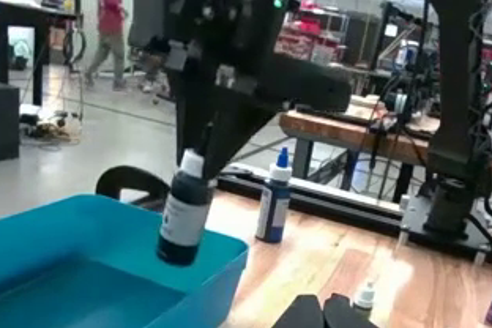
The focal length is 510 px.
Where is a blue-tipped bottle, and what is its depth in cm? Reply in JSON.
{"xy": [273, 208], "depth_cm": 63.6}
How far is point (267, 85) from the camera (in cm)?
33.9
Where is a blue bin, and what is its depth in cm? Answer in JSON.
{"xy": [26, 322], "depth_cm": 40.0}
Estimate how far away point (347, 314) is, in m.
0.09
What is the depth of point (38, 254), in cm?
46.2
